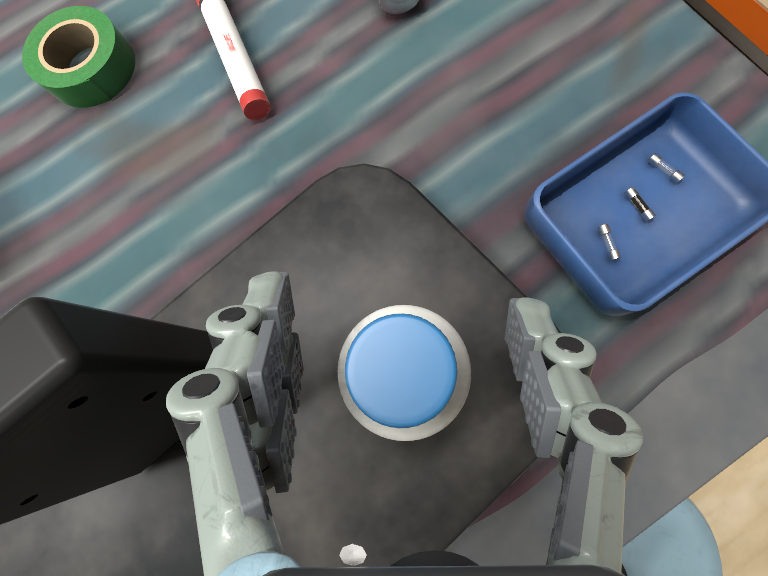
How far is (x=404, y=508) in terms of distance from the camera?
18.9 centimetres

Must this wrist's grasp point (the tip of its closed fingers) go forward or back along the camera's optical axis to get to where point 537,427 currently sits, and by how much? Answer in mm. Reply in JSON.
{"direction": "back", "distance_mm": 41}

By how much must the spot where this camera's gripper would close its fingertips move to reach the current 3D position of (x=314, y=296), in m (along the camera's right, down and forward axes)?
(-0.044, -0.011, 0.070)

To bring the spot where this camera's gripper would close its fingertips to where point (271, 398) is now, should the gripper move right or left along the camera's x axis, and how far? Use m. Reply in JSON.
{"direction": "left", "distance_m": 0.035}

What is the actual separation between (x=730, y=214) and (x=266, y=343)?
25.6 cm

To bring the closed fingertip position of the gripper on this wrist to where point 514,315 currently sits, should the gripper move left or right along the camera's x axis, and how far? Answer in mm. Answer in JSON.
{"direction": "right", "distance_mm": 39}

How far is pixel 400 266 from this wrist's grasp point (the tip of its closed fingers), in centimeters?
7.5

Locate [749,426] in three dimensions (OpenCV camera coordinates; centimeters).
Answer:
(18.5, 7.0, 20.0)

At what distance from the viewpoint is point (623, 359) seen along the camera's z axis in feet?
0.69

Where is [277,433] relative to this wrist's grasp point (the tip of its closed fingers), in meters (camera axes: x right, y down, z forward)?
(-0.036, 0.025, -0.036)

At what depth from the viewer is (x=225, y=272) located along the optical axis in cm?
22.1

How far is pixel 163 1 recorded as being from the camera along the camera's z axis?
28.1 centimetres

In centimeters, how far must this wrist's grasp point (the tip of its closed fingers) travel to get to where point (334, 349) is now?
7.3

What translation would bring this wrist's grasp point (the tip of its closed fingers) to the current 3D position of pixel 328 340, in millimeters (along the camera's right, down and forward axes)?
(-36, 12, 64)

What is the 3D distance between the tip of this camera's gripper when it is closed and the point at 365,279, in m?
0.07

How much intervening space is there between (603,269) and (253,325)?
0.623 feet

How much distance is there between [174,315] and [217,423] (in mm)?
162

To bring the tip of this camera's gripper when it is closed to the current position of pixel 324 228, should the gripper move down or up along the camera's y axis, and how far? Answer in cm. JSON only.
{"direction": "up", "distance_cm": 4.9}

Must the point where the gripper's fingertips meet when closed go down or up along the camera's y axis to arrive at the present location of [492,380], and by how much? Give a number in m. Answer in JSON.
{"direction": "down", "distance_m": 0.031}

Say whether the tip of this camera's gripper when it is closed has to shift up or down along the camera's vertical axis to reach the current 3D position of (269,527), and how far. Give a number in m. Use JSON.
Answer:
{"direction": "down", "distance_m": 0.024}
